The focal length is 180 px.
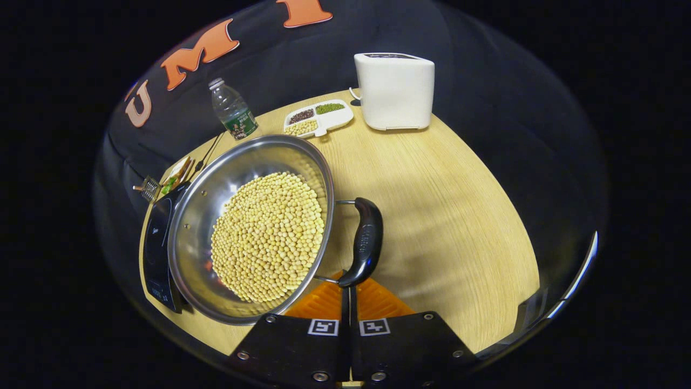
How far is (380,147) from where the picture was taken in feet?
0.82

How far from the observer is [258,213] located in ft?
0.74

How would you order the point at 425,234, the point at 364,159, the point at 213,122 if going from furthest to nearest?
the point at 213,122, the point at 364,159, the point at 425,234

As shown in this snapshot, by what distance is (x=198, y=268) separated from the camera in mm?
187

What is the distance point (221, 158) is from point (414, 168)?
0.971 ft

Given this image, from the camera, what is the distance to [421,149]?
233 millimetres

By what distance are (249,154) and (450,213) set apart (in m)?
0.29

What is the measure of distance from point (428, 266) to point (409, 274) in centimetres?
2.1

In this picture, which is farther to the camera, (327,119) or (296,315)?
(327,119)

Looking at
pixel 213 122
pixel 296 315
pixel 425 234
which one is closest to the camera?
pixel 296 315

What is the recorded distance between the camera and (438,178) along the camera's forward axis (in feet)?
0.66

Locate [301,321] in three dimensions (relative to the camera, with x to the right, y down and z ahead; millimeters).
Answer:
(-18, 57, 65)

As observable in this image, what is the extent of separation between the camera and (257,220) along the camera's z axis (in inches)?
8.72

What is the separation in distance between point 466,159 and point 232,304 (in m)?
0.38

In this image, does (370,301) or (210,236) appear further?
(210,236)

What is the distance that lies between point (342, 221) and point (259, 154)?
0.17 m

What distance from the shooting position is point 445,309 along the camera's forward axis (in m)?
0.12

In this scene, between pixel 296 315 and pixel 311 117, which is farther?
pixel 311 117

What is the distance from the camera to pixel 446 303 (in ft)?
0.42

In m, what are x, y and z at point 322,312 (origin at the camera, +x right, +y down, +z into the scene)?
(-0.010, 0.063, 0.083)

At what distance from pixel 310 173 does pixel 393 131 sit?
172 millimetres

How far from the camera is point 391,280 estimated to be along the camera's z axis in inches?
6.07

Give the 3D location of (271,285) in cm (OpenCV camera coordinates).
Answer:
(-7.6, 9.2, 16.9)
